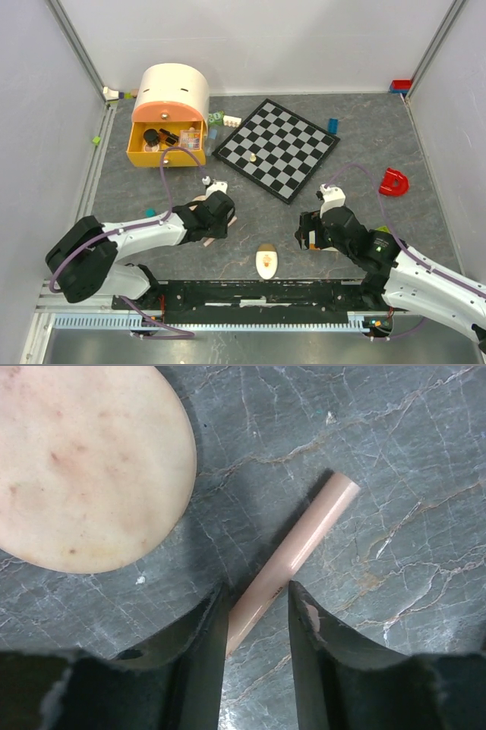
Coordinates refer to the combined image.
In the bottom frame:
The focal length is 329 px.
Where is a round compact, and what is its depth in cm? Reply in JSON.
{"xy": [56, 464], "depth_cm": 11.6}
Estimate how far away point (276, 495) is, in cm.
14.0
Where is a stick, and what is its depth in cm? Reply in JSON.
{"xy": [291, 548], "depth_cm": 13.9}
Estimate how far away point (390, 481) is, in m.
0.144
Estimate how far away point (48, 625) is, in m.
0.148
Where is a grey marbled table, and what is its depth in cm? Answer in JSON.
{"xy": [428, 480], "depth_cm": 14.5}
